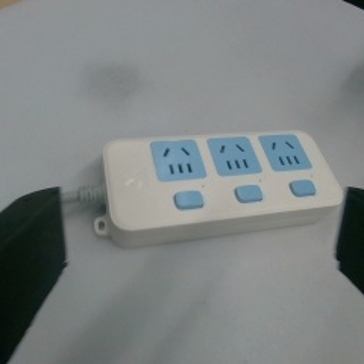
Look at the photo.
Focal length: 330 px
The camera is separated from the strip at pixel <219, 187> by 22 centimeters.
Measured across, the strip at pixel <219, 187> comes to 7 centimeters.
